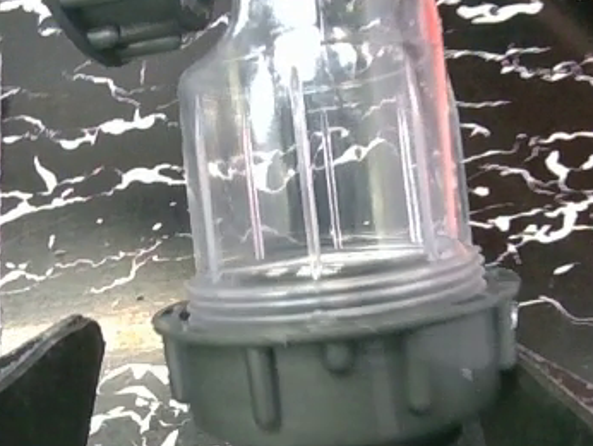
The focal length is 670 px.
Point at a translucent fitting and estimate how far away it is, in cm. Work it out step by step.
Pixel: (323, 139)
Edge pixels: (183, 109), (443, 66)
Span in pixels = √((443 - 183)² + (109 - 66)²) = 264 px
Actual span ≈ 4.6 cm
Distance from the camera = focal length × actual span / span in pixels = 670 × 4.6 / 264 = 11.7 cm
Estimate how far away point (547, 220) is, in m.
0.36
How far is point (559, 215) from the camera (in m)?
0.36
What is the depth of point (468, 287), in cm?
11.1
